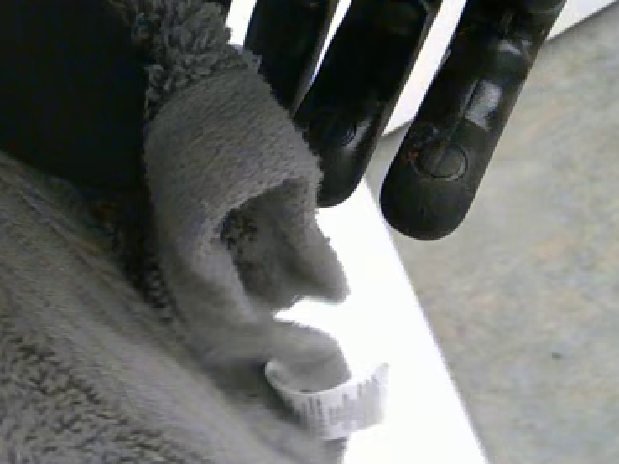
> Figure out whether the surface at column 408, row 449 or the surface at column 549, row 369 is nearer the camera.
The surface at column 408, row 449.
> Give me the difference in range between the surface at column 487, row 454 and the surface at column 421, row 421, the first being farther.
Around 5.1 inches.
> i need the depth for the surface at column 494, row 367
Around 27.0 inches.
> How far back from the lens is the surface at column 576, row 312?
Around 26.6 inches.
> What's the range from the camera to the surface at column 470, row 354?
Around 27.7 inches.
